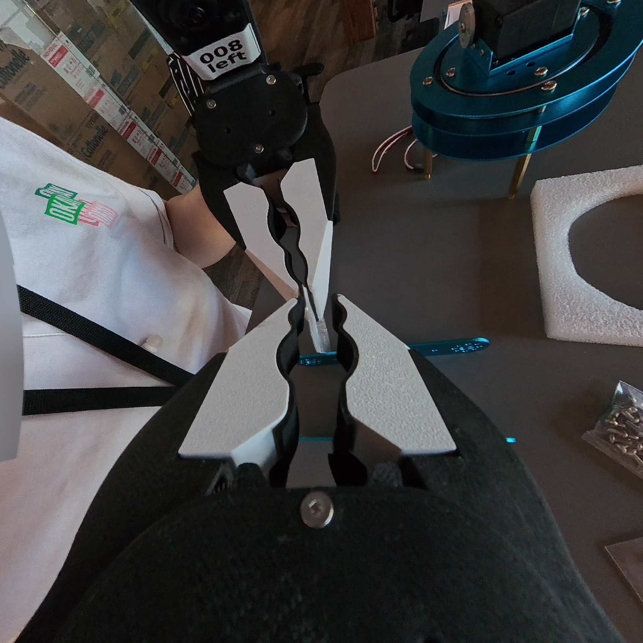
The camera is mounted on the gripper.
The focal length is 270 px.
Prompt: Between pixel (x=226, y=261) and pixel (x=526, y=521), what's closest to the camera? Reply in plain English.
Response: Pixel (x=526, y=521) is closer.

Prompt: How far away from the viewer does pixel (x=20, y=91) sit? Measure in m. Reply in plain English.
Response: Approximately 1.516m.

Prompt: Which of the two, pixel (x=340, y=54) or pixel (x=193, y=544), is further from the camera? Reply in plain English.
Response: Pixel (x=340, y=54) is farther.

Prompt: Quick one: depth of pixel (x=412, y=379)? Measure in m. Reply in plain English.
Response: I'd say 0.083m.

